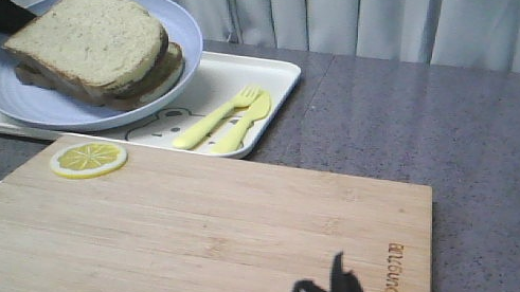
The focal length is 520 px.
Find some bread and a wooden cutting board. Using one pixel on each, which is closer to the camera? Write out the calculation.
Bread: at (95, 49), depth ~ 51.8 cm
Wooden cutting board: at (138, 281), depth ~ 32.0 cm
Comparison: 32.0 < 51.8
Answer: wooden cutting board
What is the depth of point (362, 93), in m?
0.642
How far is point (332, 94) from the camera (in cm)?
63.3
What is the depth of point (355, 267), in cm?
33.9
